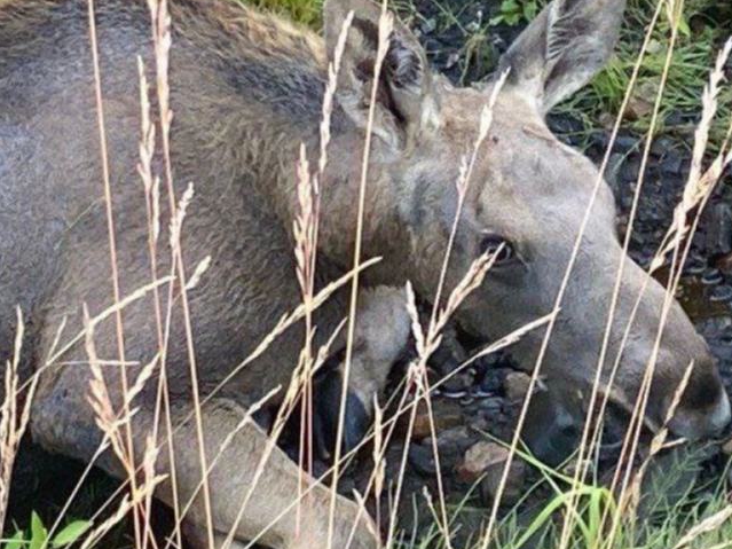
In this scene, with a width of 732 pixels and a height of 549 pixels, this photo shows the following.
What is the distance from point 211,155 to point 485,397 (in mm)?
1206

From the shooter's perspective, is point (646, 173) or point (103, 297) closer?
point (103, 297)

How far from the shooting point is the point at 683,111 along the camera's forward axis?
24.2 ft

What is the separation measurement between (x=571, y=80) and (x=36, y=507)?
191 centimetres

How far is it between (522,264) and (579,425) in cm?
84

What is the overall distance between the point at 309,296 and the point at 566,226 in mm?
1993

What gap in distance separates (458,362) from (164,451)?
4.17ft

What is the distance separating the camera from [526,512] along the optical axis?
5922mm

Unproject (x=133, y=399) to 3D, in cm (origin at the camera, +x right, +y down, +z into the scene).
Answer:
(-59, 32, 556)

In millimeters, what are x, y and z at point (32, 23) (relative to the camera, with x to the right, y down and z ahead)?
(-898, -677, 5881)

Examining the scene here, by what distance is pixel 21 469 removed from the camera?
5920 mm

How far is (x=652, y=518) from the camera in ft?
19.2

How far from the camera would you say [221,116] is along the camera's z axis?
5.83 meters

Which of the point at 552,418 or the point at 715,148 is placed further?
the point at 715,148

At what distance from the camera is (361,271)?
224 inches

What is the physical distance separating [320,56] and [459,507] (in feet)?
4.18

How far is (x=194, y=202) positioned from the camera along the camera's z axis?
18.7 feet

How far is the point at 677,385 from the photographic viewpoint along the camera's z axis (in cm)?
512

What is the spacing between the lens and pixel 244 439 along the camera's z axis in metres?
5.58

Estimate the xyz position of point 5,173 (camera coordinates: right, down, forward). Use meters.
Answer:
(-0.95, -0.27, 5.74)

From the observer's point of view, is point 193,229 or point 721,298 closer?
point 193,229
